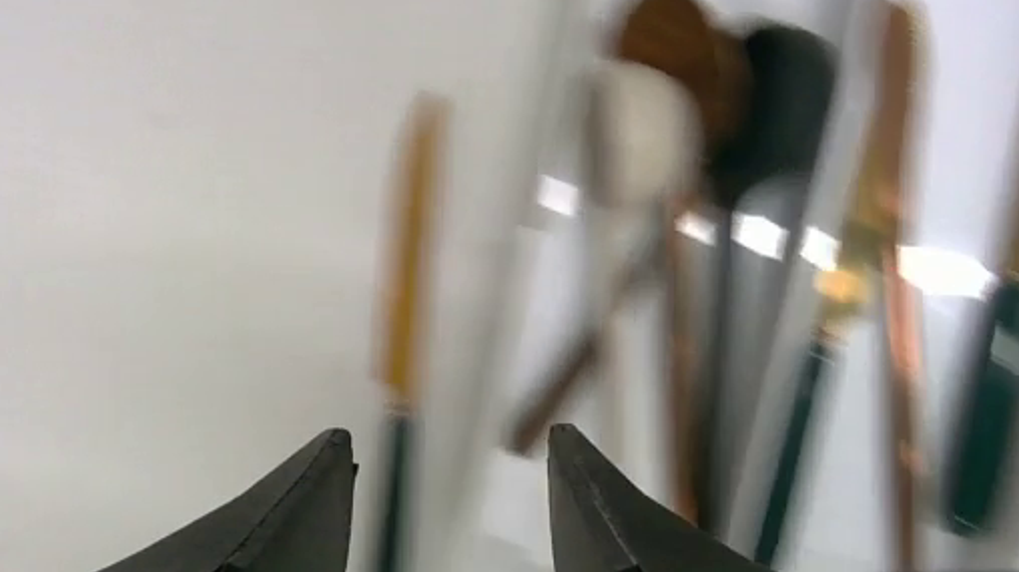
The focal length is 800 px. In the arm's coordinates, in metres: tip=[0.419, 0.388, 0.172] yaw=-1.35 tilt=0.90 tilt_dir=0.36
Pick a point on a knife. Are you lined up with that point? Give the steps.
Knife: at (398, 358)
Where the gripper would land if lowered vertically: (528, 400)
Offset right in the image ≈ -0.048 m
Offset up in the image ≈ 0.015 m
Image right, in the arm's axes = (cos(yaw), sin(yaw)) = (cos(-1.35), sin(-1.35)) = (0.219, -0.976)
Image up, in the arm's axes = (-sin(yaw), cos(yaw)) = (0.976, 0.219)
Move = offset right · image right + offset up · image up = -0.048 · (0.219, -0.976) + 0.015 · (0.976, 0.219) = (0.004, 0.050) m
Target = tip + move = (0.419, 0.388) + (0.004, 0.050) = (0.423, 0.438) m
Length of the move = √(0.004² + 0.050²) = 0.050 m
Lined up (within 0.02 m)? 0.050 ≥ 0.02, so no
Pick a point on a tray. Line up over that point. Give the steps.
Tray: at (526, 316)
Where the gripper would land if lowered vertically: (528, 400)
Offset right in the image ≈ -0.001 m
Offset up in the image ≈ 0.029 m
Image right, in the arm's axes = (cos(yaw), sin(yaw)) = (cos(-1.35), sin(-1.35)) = (0.219, -0.976)
Image up, in the arm's axes = (-sin(yaw), cos(yaw)) = (0.976, 0.219)
Move = offset right · image right + offset up · image up = -0.001 · (0.219, -0.976) + 0.029 · (0.976, 0.219) = (0.028, 0.007) m
Target = tip + move = (0.419, 0.388) + (0.028, 0.007) = (0.447, 0.395) m
Length of the move = √(0.028² + 0.007²) = 0.029 m
Lined up to begin with (within 0.02 m)? 0.029 ≥ 0.02, so no
